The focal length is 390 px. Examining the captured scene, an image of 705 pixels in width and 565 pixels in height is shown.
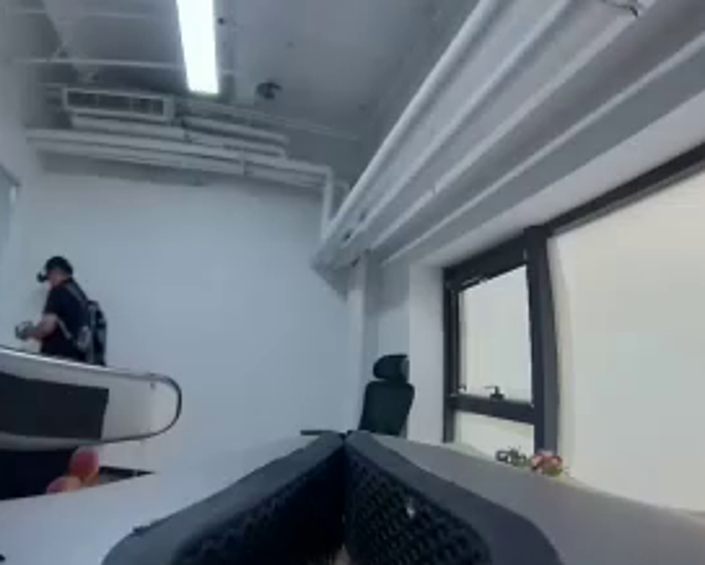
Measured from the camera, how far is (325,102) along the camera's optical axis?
121.30 inches

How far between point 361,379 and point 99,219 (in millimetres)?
2668

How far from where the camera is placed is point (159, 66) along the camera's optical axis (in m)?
2.38

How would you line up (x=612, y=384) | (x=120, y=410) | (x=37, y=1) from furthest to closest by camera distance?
(x=37, y=1) > (x=612, y=384) > (x=120, y=410)

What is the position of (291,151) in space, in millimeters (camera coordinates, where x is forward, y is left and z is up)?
(3273, 533, 1145)

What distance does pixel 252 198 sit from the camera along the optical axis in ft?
11.49

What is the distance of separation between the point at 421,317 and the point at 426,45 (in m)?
1.80

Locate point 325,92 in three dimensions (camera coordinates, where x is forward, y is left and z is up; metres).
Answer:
(2.974, 0.220, 1.562)

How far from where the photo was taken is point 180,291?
10.430 feet

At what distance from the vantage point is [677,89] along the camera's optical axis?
81.6 centimetres

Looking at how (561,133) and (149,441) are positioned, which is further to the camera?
(149,441)

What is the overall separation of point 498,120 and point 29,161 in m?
3.83

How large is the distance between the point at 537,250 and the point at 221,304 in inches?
99.09

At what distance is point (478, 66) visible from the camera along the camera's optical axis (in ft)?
3.35

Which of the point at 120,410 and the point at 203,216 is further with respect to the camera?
the point at 203,216

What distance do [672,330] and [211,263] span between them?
10.476 ft

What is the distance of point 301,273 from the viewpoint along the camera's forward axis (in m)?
3.49

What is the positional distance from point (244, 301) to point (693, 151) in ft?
10.29

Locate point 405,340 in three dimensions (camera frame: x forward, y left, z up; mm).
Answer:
(2593, -354, -391)

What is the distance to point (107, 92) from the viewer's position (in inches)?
97.00

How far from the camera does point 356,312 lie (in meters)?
3.12

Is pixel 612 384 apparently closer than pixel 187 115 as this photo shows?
Yes

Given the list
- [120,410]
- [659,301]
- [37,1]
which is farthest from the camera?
[37,1]
